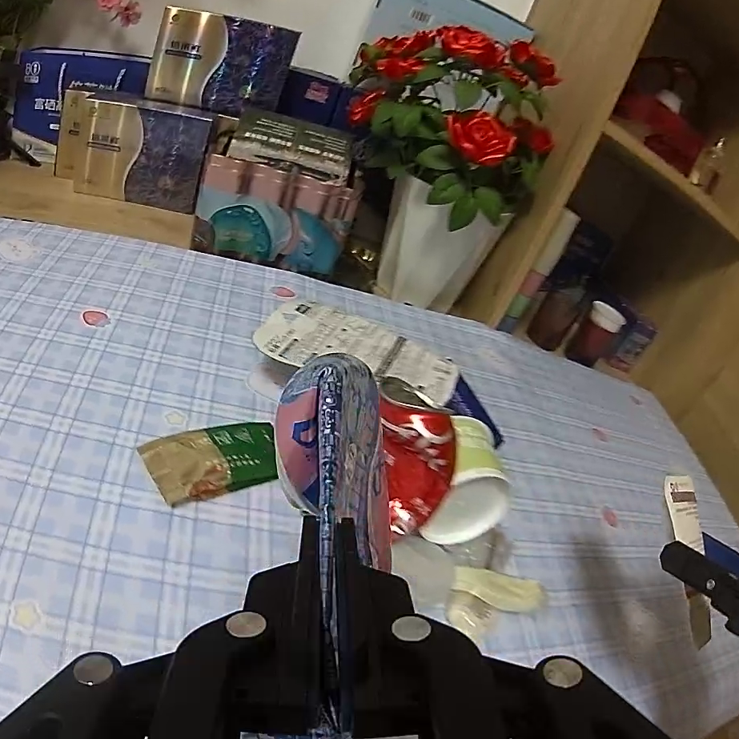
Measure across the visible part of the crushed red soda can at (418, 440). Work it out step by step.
Real span ≈ 8.7 cm
Edge pixels: (415, 389), (424, 524)
Span in pixels = √((424 - 415)² + (524 - 389)²) = 135 px
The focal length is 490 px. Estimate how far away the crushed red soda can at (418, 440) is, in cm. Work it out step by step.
Distance from the camera = focal length × real span / span in pixels = 490 × 8.7 / 135 = 31.6 cm
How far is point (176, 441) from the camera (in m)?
0.335
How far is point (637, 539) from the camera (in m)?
0.447
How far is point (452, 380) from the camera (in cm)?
38.5
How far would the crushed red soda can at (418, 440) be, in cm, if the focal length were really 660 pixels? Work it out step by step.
Distance from the camera = focal length × real span / span in pixels = 660 × 8.7 / 135 = 42.5 cm
